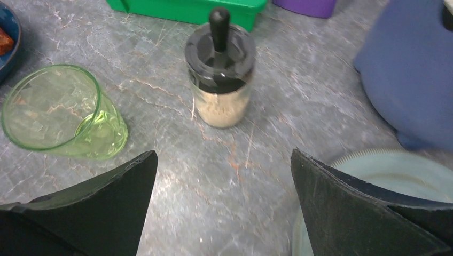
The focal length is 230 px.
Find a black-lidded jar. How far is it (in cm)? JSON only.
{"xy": [220, 85], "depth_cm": 19.3}
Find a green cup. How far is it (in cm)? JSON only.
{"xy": [62, 119], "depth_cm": 25.0}
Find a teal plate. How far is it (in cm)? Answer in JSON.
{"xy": [397, 170], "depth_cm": 25.2}
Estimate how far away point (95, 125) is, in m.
0.198
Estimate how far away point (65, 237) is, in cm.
6.5
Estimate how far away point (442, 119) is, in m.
0.206
